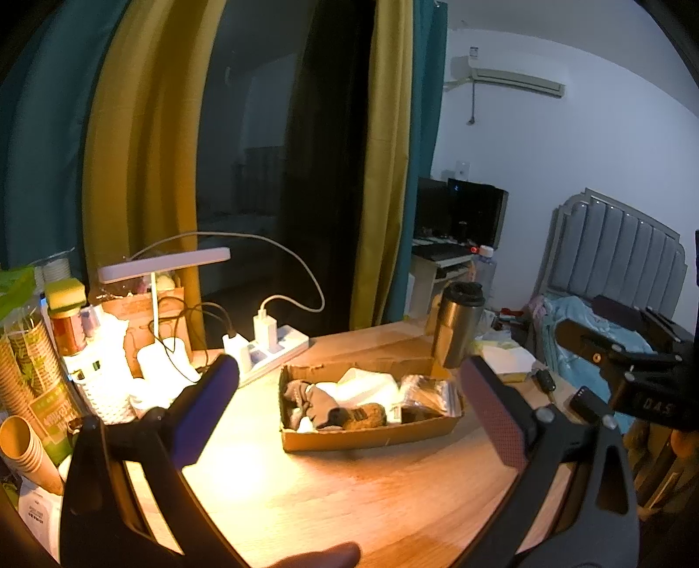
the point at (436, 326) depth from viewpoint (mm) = 513
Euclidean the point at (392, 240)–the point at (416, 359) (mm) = 729
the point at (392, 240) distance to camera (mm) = 1088
